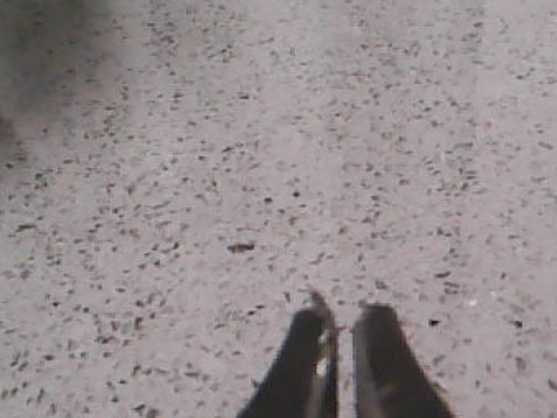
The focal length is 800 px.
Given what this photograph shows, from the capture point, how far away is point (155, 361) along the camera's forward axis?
17.3cm

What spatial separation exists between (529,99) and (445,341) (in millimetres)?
96

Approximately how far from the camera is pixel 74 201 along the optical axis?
214 millimetres

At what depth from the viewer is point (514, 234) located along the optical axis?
0.19 meters

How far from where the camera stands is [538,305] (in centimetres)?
17.6

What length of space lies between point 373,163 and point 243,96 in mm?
52

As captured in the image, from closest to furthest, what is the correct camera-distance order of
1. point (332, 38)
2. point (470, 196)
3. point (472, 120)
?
point (470, 196)
point (472, 120)
point (332, 38)

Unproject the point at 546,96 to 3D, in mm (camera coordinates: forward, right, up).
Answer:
(235, 80, 34)

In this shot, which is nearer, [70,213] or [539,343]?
[539,343]

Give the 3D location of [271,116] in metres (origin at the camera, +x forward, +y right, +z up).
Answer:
(0.237, -0.002, 0.027)

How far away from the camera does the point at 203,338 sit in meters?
0.18

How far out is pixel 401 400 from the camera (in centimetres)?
8.8

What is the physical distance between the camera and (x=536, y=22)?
10.55 inches

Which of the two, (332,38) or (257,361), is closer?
(257,361)

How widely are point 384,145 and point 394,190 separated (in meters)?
0.02

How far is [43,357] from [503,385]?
95 millimetres

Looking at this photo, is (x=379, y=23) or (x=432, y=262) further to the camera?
(x=379, y=23)

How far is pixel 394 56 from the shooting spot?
0.846ft

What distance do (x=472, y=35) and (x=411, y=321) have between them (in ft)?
0.42

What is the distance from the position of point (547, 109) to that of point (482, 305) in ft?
0.26

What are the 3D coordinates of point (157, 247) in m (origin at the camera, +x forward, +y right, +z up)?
(0.198, -0.029, -0.009)

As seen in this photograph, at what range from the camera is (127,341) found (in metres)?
0.18

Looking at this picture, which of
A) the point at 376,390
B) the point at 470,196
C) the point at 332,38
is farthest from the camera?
the point at 332,38
